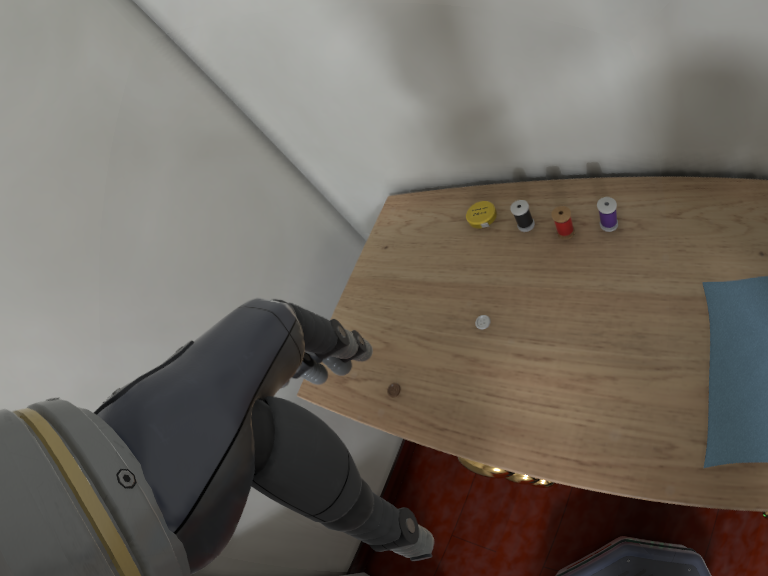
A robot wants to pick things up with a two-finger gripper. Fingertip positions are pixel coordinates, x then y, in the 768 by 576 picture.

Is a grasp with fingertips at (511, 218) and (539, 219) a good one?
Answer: Yes

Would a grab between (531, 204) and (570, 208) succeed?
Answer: No

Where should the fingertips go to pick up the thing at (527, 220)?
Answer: [[510, 225], [539, 215]]

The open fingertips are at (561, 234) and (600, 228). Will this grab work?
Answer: No

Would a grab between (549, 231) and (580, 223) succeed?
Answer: Yes

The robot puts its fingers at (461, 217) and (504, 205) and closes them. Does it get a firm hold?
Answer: Yes

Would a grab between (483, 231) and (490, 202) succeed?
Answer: Yes

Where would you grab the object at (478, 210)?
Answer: [[464, 226], [502, 207]]

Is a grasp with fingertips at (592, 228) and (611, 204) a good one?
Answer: Yes

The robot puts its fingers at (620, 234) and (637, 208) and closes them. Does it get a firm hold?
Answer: No

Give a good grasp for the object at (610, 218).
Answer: [[592, 220], [624, 218]]

